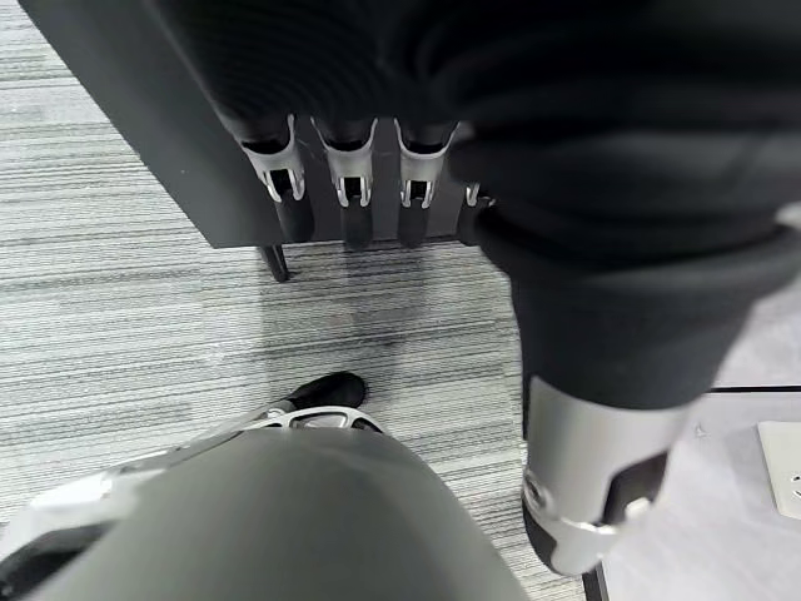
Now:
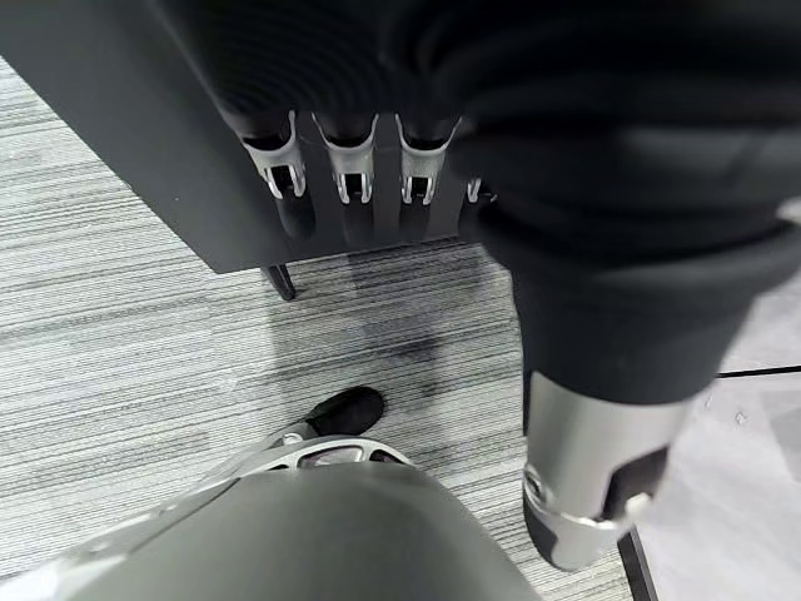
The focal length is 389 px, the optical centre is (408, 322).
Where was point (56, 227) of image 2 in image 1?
[54, 185]
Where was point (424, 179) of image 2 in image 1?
[423, 183]
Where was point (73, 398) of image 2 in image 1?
[58, 358]
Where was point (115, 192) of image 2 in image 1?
[117, 156]
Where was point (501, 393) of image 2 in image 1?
[479, 390]
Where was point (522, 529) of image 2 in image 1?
[491, 520]
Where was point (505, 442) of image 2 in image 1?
[478, 437]
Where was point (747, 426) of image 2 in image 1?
[704, 440]
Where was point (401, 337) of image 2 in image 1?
[388, 328]
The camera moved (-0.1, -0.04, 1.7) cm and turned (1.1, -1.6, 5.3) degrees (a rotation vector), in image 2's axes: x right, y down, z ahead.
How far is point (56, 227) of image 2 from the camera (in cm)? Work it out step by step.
Match in image 1: (54, 185)
Lens distortion: small
Corrected for the turn = (54, 185) rotated by (-1.1, 1.6, -5.3) degrees = (65, 228)
Parallax in x = 65 - 56 = 9 px, too small to triangulate
Depth by eye ~ 64.6 cm
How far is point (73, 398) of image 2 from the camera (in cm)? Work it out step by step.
Match in image 1: (58, 358)
Lens distortion: small
Corrected for the turn = (58, 358) rotated by (-1.1, 1.6, -5.3) degrees = (81, 396)
Parallax in x = 81 - 73 = 8 px, too small to triangulate
Depth by eye ~ 59.7 cm
